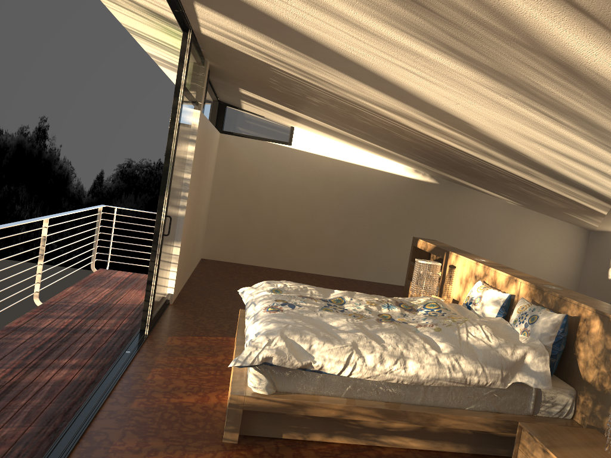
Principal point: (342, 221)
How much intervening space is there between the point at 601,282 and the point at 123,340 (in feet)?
25.3

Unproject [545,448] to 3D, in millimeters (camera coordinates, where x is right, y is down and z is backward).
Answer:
(1007, 1129, -2615)

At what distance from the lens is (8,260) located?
108ft

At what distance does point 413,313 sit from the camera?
159 inches

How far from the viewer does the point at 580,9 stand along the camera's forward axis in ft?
6.22

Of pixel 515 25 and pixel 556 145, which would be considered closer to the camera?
pixel 515 25

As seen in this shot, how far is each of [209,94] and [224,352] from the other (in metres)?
3.66

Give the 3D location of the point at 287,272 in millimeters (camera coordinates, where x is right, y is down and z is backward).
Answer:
(-871, 808, -8330)

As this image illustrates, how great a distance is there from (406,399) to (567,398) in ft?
3.39

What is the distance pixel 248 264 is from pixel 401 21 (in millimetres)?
6341

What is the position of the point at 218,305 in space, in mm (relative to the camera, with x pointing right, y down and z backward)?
(-1324, 898, -5640)

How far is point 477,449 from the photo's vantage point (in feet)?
10.4

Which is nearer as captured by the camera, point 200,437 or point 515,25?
point 515,25

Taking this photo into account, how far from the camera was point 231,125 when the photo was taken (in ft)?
27.1

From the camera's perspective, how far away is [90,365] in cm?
350

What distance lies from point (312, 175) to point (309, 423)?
5796 millimetres

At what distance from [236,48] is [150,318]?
2.31 metres

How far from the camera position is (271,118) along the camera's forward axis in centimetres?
832

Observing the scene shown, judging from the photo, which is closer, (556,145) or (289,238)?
(556,145)

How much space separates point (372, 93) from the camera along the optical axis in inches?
169

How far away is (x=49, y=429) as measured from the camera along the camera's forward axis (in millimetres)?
2651

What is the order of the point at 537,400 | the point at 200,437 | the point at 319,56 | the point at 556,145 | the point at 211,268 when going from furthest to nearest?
the point at 211,268, the point at 556,145, the point at 319,56, the point at 537,400, the point at 200,437

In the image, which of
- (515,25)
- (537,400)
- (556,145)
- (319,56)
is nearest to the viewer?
(515,25)
